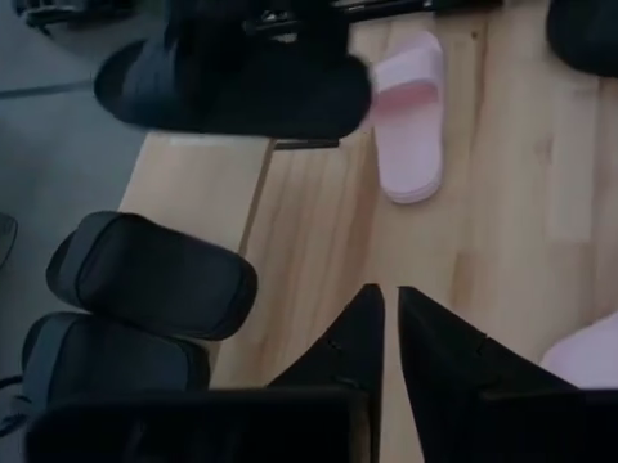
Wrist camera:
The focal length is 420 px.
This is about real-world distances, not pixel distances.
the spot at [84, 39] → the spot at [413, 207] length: 308.7 centimetres
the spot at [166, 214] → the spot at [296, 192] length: 18.8 centimetres
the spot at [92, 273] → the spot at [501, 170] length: 45.2 centimetres
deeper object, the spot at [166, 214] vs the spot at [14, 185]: The spot at [14, 185]
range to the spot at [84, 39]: 286.1 centimetres
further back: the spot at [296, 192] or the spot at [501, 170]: The spot at [296, 192]
